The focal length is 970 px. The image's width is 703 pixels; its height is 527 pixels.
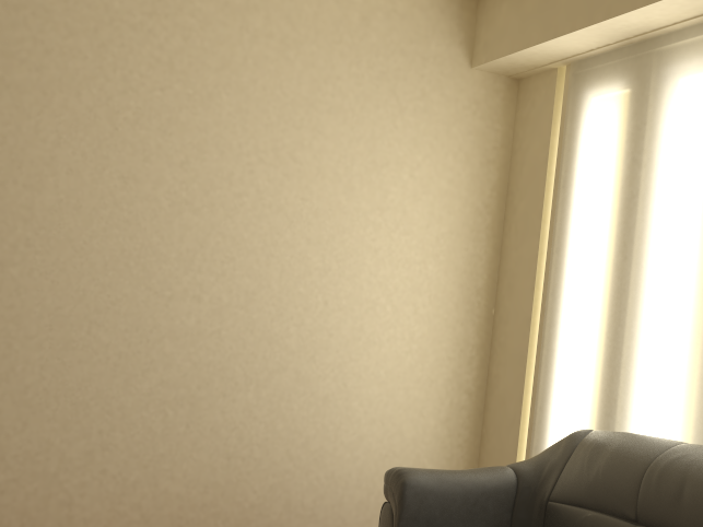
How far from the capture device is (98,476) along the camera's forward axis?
445cm

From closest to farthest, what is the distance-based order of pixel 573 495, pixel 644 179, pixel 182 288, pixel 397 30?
pixel 573 495 < pixel 644 179 < pixel 182 288 < pixel 397 30

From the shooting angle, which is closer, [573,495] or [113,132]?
[573,495]

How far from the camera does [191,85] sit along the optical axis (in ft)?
15.2

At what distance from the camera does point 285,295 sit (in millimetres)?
4830

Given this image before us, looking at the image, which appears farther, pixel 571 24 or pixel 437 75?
pixel 437 75

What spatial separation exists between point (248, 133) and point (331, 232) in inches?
25.7

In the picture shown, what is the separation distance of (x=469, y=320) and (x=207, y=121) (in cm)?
176

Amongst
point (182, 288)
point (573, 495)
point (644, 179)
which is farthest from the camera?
point (182, 288)

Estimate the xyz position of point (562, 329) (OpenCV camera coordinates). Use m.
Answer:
(1.00, 0.32, 4.72)

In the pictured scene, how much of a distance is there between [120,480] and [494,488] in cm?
174

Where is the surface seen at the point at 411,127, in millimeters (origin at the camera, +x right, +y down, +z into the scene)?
(310, -709, 5110)

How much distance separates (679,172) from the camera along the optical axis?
13.6 ft

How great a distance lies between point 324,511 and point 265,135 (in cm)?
192

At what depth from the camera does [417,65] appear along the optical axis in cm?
512

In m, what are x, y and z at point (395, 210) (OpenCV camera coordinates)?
(0.22, -0.27, 5.07)

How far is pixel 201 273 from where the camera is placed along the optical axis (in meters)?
4.65

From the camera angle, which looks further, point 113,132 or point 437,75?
point 437,75

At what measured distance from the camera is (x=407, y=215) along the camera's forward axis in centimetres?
510

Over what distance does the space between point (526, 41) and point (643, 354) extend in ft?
5.32

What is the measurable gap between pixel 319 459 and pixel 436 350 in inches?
33.6

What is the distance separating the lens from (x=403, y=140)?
509 centimetres

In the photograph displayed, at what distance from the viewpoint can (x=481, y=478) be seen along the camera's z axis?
13.1 feet
